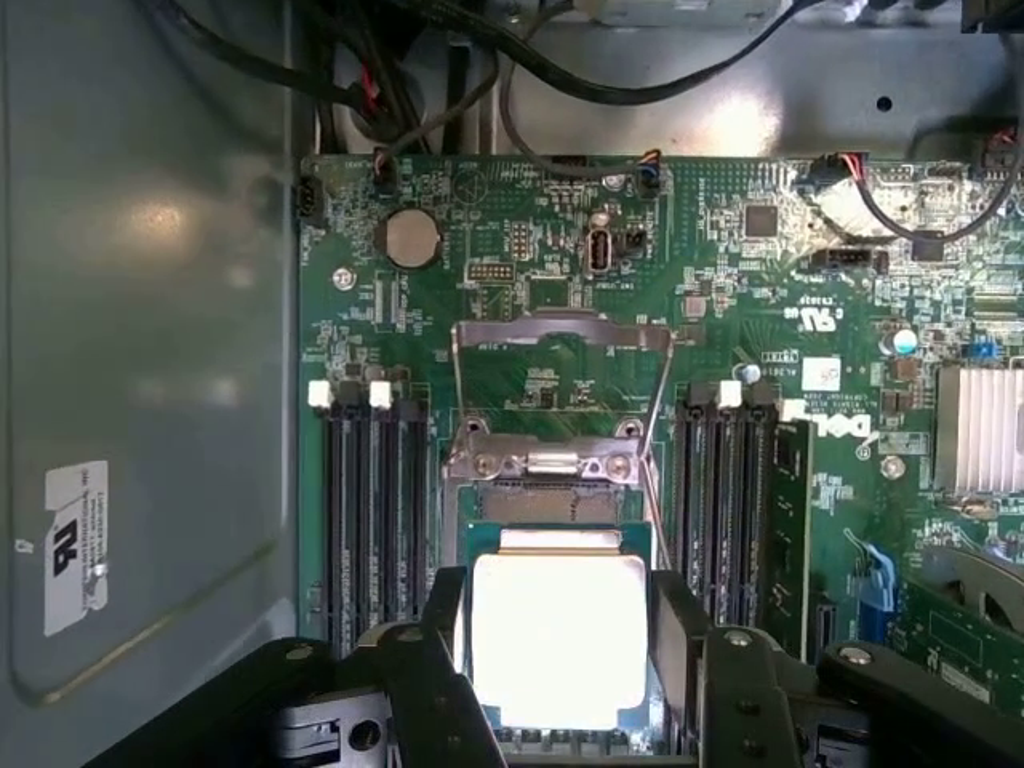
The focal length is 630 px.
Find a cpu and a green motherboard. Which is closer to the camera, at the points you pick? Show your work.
Cpu: pixel (557, 632), depth: about 13.5 cm
Green motherboard: pixel (530, 271), depth: about 22.3 cm
Compare the depths: 13.5 < 22.3
Closer to the camera: cpu
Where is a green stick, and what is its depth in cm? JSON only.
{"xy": [788, 530], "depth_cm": 20.3}
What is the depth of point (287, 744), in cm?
8.9
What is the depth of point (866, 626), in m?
0.221
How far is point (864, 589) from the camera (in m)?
0.218
